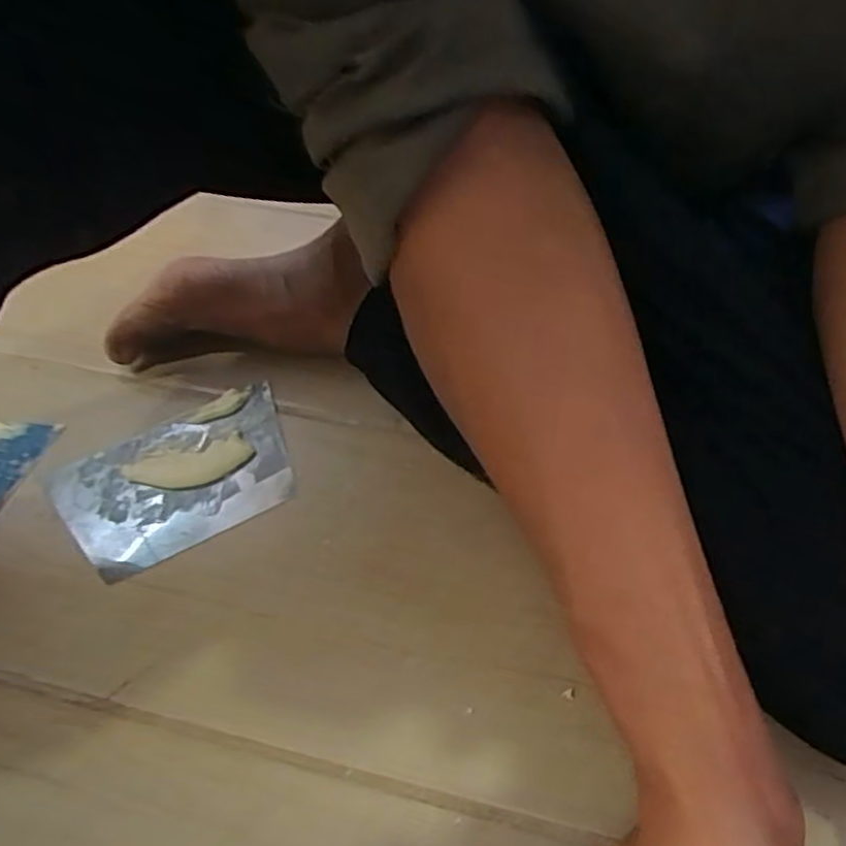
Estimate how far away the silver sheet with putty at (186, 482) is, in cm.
40.9
